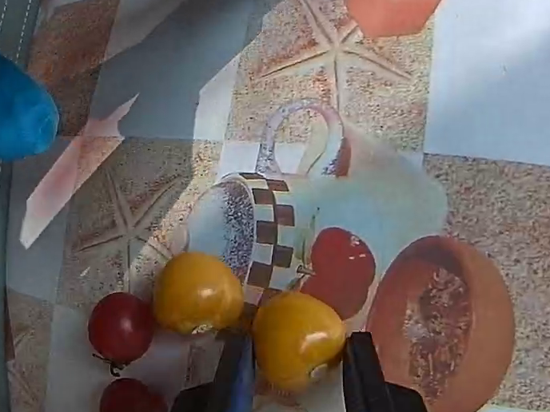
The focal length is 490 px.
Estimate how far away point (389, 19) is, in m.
0.142
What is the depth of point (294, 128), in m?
0.148
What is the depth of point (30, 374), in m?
0.174
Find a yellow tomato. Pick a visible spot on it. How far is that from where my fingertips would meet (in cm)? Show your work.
Where the fingertips would meet: pixel (299, 361), depth ≈ 12.9 cm
Yellow tomato: pixel (296, 340), depth ≈ 11.5 cm
Ahead = object depth - fingertip depth = 11.5 - 12.9 = -1.4 cm
Right of the fingertips ≈ -0.1 cm
Down from the fingertips ≈ -0.9 cm
Straight-line distance = √(ahead² + right² + down²) = √((-1.4)² + (-0.1)² + (-0.9)²) = 1.7 cm
